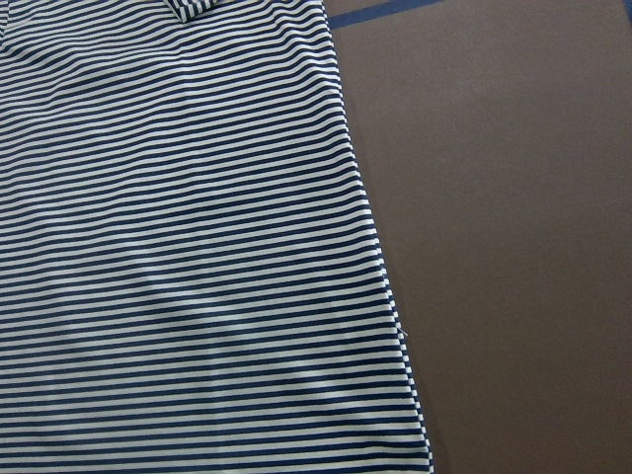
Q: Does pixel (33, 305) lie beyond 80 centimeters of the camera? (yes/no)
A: No.
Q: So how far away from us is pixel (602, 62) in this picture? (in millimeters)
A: 273 millimeters.
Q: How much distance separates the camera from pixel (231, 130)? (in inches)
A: 12.4 inches.
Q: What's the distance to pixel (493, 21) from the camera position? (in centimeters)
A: 29.1 centimeters.
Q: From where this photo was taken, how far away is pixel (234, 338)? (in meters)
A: 0.283 meters.
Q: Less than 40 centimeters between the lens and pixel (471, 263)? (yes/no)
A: Yes.
